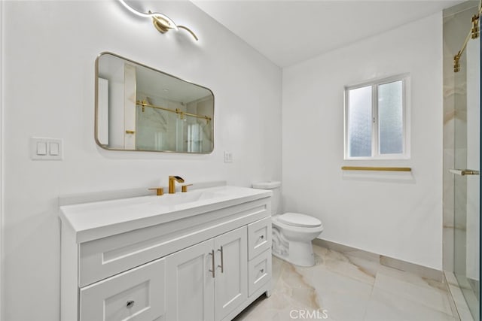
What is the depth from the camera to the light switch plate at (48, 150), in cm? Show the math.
Edge pixels: (30, 148), (62, 148)
True span across the view ≈ 15.9 cm
Span in the image = 62 − 30 = 32 px
Focal length ≈ 210 px
Distance from the camera = focal length × true span ÷ span in the image = 210 × 15.9 ÷ 32 = 104.3 cm
